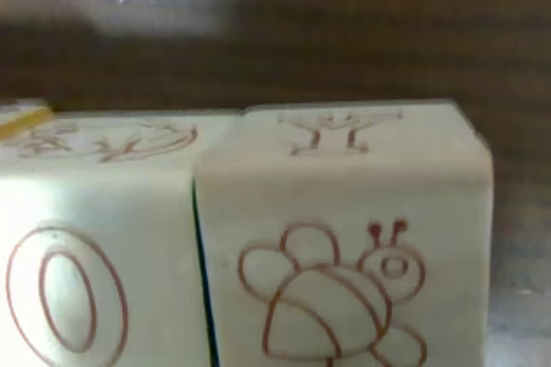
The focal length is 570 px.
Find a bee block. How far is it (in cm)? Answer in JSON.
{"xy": [347, 187], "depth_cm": 5.7}
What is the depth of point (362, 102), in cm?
8.5
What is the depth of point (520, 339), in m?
0.097
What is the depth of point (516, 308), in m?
0.095
